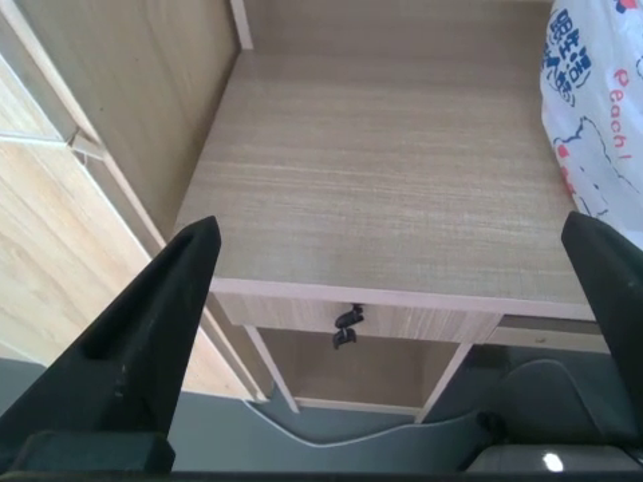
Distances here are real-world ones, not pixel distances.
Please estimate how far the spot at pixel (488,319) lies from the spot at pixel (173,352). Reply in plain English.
Going straight from the spot at pixel (488,319) to the spot at pixel (173,352) covers 36.3cm.
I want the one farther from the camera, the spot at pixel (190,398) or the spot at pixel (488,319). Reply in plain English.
Of the spot at pixel (190,398) and the spot at pixel (488,319), the one farther from the camera is the spot at pixel (190,398).
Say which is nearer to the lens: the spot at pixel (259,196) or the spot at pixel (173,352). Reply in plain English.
Between the spot at pixel (259,196) and the spot at pixel (173,352), the one more in the foreground is the spot at pixel (173,352).
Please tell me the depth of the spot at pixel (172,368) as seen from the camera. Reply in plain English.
The z-distance from the camera to the spot at pixel (172,368) is 9.7cm.
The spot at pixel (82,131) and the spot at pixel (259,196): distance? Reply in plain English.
Taking depth into account, the spot at pixel (82,131) and the spot at pixel (259,196) are 14.5cm apart.
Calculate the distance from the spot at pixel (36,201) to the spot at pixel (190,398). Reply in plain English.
The spot at pixel (36,201) and the spot at pixel (190,398) are 71.4cm apart.
